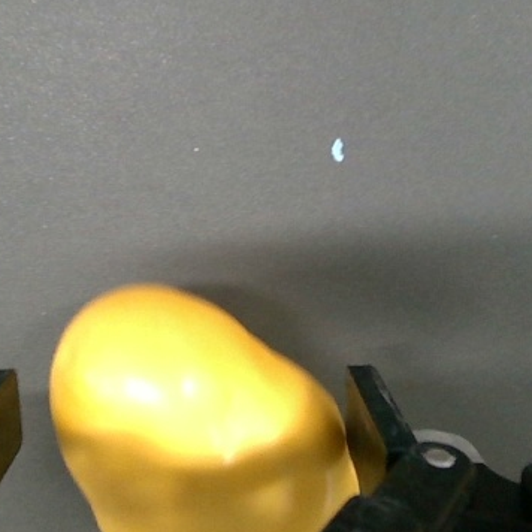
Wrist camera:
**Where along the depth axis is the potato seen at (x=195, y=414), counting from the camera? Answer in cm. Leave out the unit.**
13.4

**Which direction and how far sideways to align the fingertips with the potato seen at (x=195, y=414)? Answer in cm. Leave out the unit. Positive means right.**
+0.4

